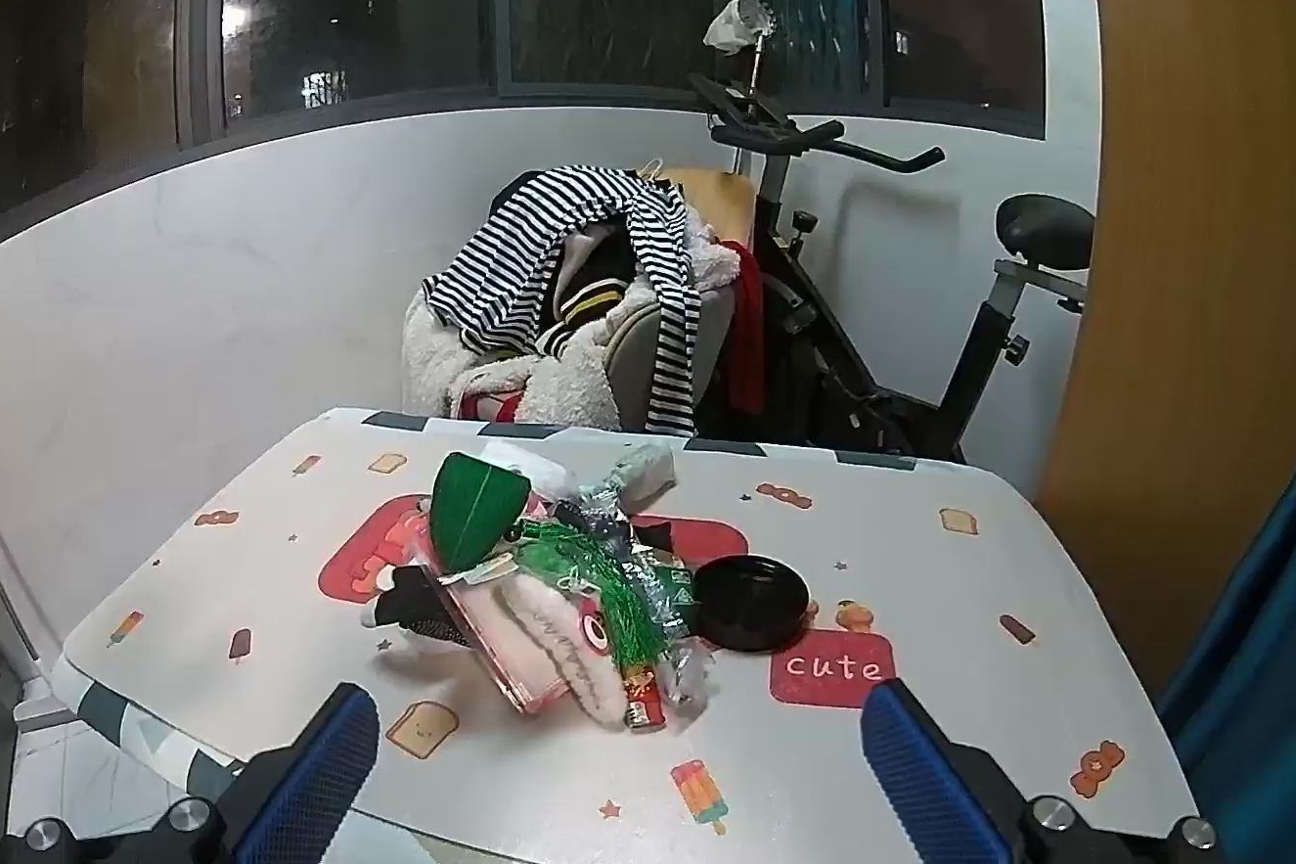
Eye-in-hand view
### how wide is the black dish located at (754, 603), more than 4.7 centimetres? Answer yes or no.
Yes

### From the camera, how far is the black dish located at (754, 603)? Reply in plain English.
The black dish located at (754, 603) appears at a camera distance of 44.1 centimetres.

